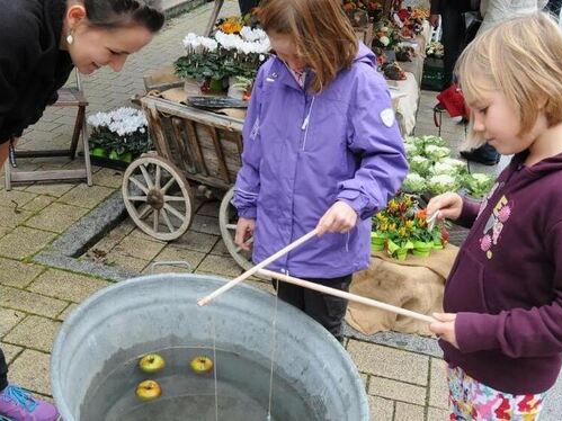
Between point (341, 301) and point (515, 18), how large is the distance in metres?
1.14

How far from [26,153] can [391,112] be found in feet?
10.3

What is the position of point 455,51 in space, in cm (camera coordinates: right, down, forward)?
(174, -159, 625)

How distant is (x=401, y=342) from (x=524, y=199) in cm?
161

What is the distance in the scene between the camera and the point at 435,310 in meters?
3.08

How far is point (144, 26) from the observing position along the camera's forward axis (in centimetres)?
143

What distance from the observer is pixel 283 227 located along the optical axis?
6.77 ft

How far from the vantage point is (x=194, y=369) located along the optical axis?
1906 millimetres

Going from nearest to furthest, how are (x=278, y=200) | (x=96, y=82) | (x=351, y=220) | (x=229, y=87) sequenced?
(x=351, y=220) < (x=278, y=200) < (x=229, y=87) < (x=96, y=82)

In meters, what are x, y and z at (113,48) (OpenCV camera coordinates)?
(-0.39, -0.38, 1.45)

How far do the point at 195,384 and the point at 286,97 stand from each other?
3.10 ft

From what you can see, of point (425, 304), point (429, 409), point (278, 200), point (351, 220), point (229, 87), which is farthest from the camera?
point (229, 87)

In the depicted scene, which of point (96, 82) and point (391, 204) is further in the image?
point (96, 82)

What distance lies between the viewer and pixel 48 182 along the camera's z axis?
4.06 meters

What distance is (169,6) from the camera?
9.14m

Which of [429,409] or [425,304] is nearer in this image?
[429,409]

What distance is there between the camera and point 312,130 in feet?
6.33

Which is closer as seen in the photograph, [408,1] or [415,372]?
[415,372]

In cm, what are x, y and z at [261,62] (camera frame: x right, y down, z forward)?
(-11, -84, 355)

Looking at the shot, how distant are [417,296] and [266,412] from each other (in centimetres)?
136

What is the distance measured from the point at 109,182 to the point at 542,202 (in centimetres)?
330

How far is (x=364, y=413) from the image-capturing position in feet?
4.40

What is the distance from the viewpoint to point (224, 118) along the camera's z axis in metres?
3.17
